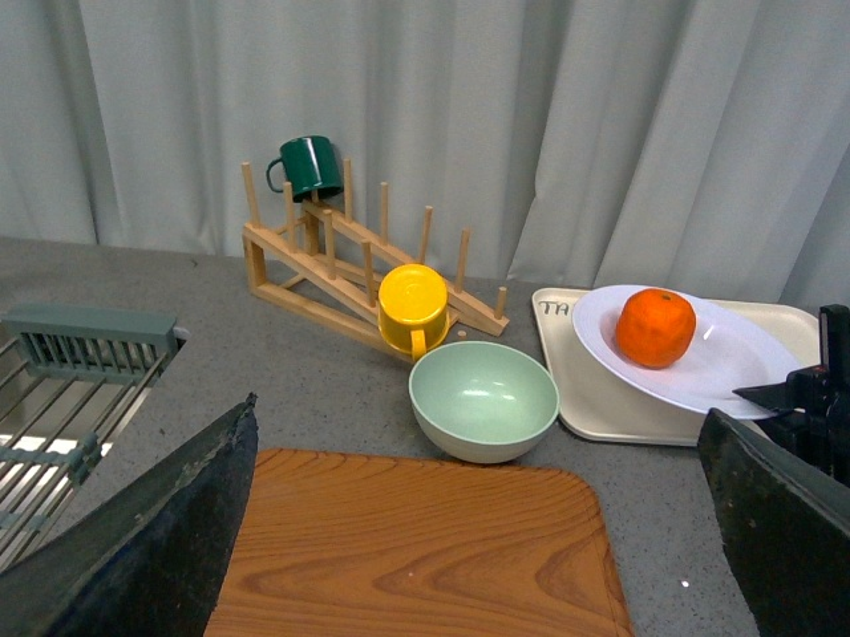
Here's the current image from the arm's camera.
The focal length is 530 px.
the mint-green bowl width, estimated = 13.2 centimeters
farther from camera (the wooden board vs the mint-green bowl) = the mint-green bowl
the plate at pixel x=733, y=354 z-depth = 60.1 centimeters
